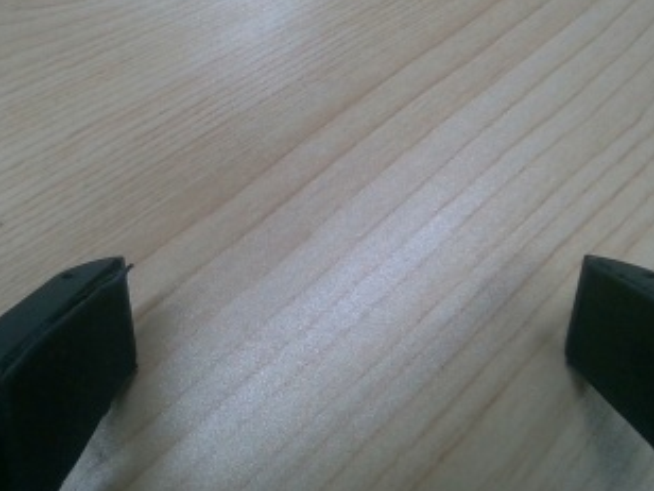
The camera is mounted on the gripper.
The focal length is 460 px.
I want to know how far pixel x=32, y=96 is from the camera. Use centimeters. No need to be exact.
13 centimetres.

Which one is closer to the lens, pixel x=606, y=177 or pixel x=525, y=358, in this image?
Pixel x=525, y=358.

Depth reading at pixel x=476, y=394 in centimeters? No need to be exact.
10 centimetres.

